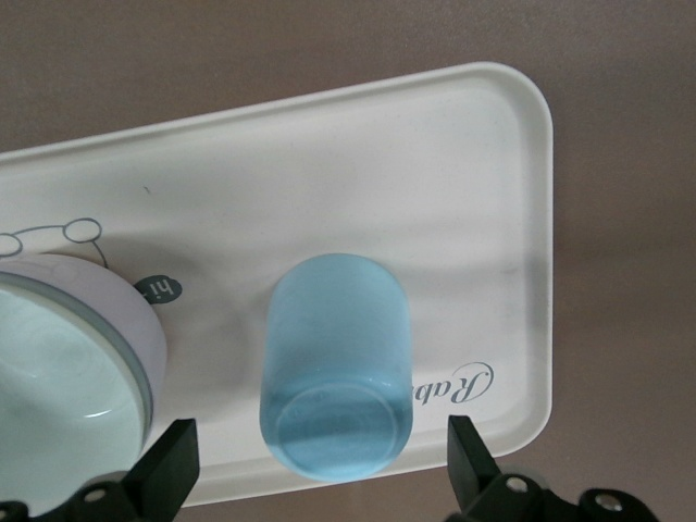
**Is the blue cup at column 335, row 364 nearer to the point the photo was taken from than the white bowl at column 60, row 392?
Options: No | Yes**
Yes

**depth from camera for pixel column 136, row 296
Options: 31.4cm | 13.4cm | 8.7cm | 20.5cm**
20.5cm

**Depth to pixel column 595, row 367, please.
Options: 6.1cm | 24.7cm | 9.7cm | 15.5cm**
24.7cm

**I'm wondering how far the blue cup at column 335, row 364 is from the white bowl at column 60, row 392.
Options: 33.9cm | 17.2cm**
17.2cm

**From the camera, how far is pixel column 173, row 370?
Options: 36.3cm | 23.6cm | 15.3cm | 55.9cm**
23.6cm

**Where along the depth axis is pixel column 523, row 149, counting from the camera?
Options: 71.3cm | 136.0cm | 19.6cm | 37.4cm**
19.6cm

